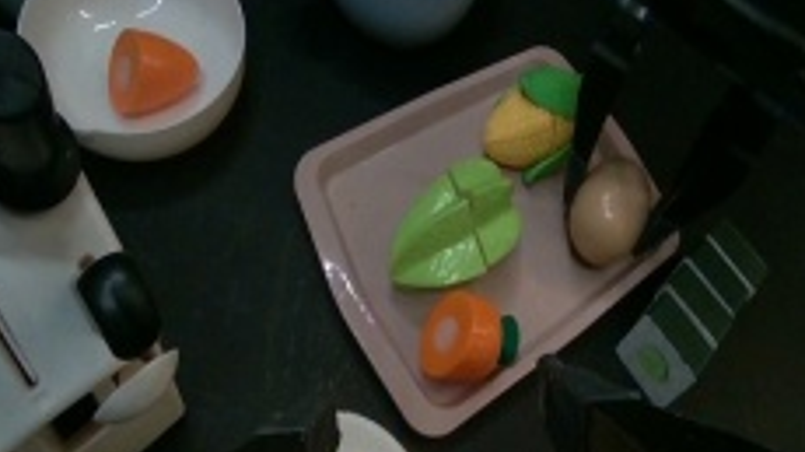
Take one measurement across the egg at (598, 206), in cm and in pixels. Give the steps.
Physical span ≈ 4.2 cm
Endpoints: (574, 194), (642, 228)
Apparent span = sqrt((642 - 574)^2 + (228 - 194)^2) = 76 px
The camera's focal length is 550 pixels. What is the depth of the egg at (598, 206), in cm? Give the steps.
Depth = focal length * physical span / apparent span = 550 * 4.2 / 76 = 30.4 cm
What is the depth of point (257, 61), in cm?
36.1
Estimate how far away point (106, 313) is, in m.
0.18
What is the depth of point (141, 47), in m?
0.30
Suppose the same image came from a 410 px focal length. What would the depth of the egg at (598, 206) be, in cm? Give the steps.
Depth = focal length * physical span / apparent span = 410 * 4.2 / 76 = 22.7 cm
